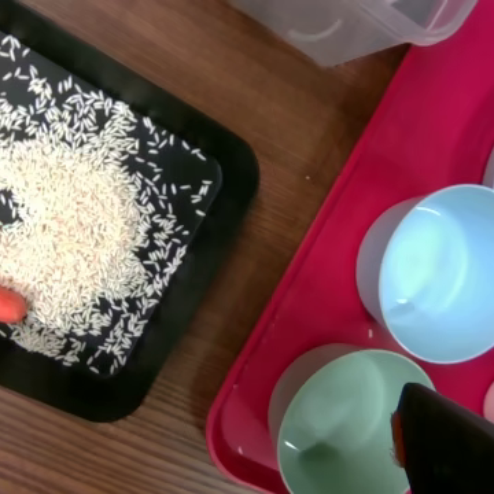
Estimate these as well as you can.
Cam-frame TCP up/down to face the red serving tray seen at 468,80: Up
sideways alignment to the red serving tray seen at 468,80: 208 mm right
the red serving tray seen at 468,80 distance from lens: 323 mm
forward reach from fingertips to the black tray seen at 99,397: 147 mm
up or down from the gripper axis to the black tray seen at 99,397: Down
